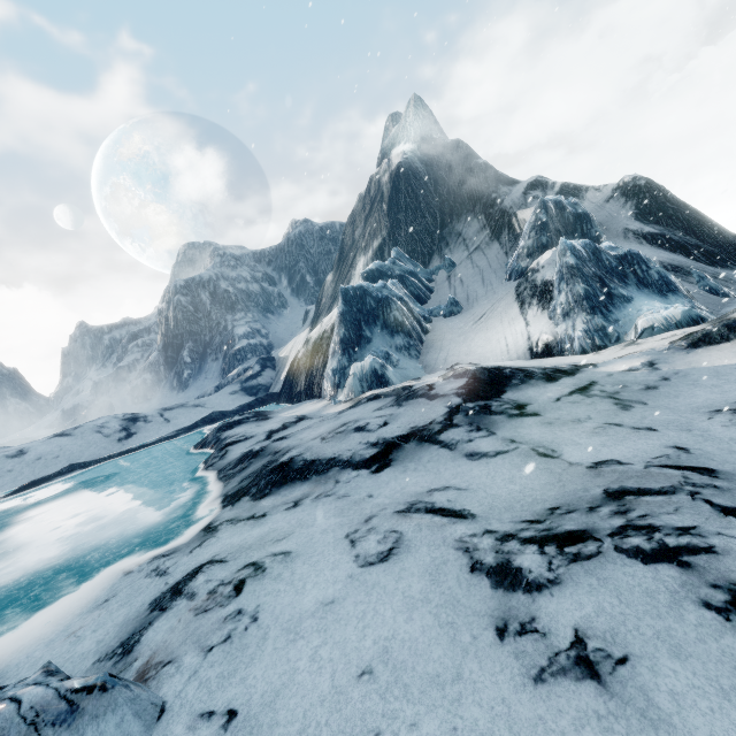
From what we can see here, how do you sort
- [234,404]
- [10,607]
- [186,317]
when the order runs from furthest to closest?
[186,317] > [234,404] > [10,607]

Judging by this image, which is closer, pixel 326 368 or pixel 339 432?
pixel 339 432

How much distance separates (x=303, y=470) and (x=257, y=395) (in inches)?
1304

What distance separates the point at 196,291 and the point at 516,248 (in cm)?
5657

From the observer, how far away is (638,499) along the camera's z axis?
4.71 meters

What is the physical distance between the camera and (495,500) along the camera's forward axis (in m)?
6.03

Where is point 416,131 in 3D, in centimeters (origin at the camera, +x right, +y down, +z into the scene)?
(658, -3181, 4953)

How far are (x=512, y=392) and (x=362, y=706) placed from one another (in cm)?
974

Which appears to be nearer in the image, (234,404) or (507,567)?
(507,567)

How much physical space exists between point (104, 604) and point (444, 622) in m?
6.51

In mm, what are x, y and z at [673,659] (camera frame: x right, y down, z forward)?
(2264, 2161, 2729)

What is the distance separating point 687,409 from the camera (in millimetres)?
7922

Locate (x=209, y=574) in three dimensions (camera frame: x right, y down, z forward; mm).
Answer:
(-2600, 3394, 6051)

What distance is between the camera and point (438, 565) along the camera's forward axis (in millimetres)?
4688

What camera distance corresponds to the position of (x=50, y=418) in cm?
6438

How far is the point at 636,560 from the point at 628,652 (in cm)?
105

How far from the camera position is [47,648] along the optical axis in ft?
19.3

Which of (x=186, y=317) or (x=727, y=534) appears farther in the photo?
(x=186, y=317)

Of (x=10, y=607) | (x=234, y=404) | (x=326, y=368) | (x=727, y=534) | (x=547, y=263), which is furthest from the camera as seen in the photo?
(x=234, y=404)

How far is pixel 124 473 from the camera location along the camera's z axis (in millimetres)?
20422

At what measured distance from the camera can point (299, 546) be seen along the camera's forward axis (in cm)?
620

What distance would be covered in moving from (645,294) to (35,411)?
95.3 metres

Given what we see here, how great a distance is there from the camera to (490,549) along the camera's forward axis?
4.64m
